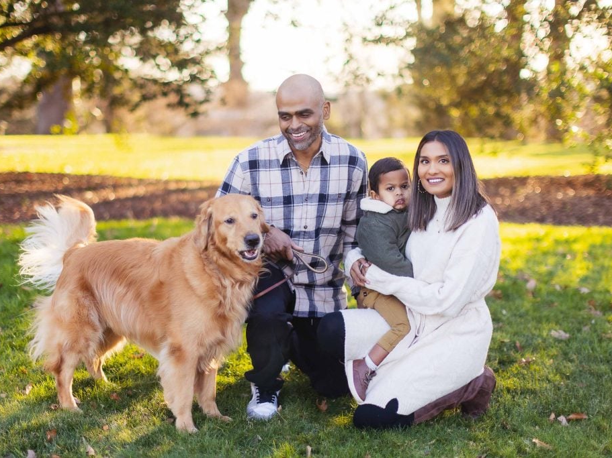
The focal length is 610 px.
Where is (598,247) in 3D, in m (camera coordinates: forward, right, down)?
(7.83, 3.73, 0.24)

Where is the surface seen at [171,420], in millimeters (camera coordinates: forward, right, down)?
(3725, -829, 1181)

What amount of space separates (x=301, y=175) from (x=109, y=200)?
7.36 meters

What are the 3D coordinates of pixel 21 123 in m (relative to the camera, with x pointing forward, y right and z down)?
(28.43, -13.48, -5.02)

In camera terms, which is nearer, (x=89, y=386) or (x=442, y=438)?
(x=442, y=438)

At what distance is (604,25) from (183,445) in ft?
18.2

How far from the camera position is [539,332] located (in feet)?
17.1

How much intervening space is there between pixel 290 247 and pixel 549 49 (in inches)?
228

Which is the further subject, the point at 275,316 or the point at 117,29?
the point at 117,29

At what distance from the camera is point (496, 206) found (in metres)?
11.7

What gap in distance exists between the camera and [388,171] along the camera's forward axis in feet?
12.5

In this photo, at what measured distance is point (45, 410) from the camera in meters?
3.76

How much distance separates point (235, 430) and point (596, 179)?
11767 mm

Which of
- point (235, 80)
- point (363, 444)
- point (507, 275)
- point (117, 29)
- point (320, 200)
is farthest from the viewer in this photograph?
point (235, 80)

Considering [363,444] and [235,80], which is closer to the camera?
[363,444]

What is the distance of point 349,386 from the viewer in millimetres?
3694

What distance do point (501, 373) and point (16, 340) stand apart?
3724 millimetres

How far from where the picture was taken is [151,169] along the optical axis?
15.7 meters

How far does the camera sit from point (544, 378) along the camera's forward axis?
4.35 m

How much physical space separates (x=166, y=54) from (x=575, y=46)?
20.4 ft

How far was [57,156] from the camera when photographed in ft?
53.4

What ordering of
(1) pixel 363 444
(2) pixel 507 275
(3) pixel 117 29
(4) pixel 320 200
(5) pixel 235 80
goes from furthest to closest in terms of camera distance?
(5) pixel 235 80, (3) pixel 117 29, (2) pixel 507 275, (4) pixel 320 200, (1) pixel 363 444

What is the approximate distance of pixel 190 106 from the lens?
11152 millimetres
